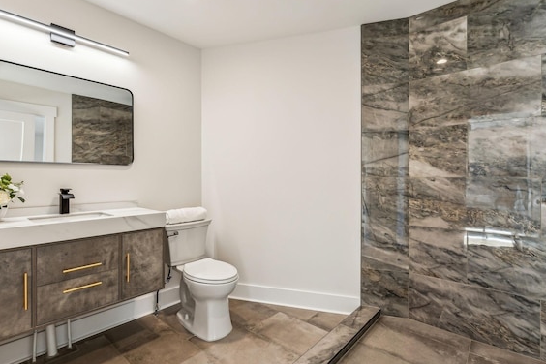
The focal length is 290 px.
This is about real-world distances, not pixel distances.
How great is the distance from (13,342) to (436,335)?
2.88m

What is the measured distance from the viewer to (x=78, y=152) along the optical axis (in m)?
2.21

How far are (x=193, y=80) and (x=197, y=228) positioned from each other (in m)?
1.52

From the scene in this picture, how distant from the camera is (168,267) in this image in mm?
2655

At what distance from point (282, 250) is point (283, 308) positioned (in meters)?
0.52

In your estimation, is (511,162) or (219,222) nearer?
(511,162)

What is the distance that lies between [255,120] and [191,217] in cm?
111

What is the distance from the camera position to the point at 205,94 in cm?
310

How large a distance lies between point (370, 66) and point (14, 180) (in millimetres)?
2759

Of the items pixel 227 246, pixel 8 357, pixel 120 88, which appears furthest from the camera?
pixel 227 246

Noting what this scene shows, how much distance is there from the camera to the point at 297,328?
91.8 inches

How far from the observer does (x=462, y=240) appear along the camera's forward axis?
2.16m

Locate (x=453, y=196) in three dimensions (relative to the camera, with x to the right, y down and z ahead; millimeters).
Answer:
(1361, 107, 2196)

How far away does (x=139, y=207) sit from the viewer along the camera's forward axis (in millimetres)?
2569

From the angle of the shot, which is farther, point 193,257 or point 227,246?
point 227,246

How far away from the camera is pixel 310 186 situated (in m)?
2.72

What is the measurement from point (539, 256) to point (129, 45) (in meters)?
3.40

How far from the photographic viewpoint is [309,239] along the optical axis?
8.98ft

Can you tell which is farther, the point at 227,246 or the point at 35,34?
the point at 227,246

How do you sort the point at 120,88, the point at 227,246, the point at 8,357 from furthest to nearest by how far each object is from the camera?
1. the point at 227,246
2. the point at 120,88
3. the point at 8,357

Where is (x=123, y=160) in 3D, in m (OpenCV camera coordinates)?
(-1.24, -0.18, 2.45)

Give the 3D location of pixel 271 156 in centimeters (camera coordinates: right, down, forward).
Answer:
(-1, -25, 285)

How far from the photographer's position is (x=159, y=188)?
2727 mm
